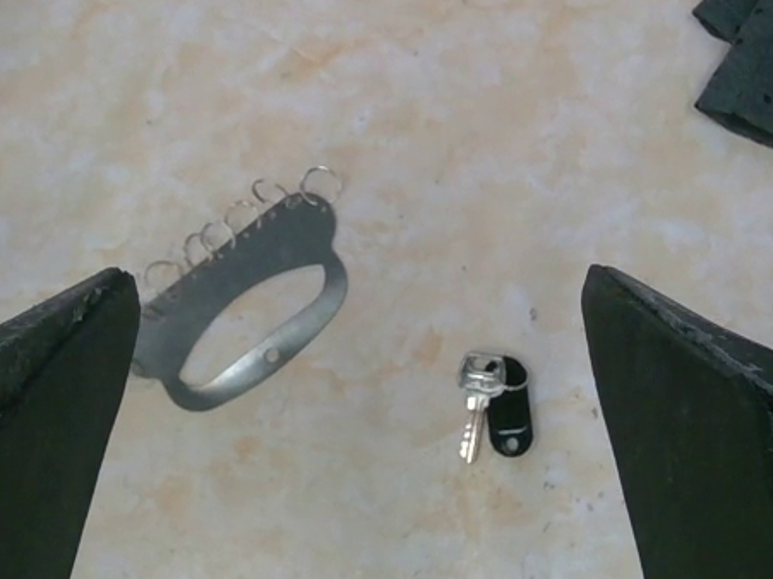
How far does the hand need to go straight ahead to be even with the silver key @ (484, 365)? Approximately 3.6 in.
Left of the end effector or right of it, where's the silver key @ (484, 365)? Looks like right.
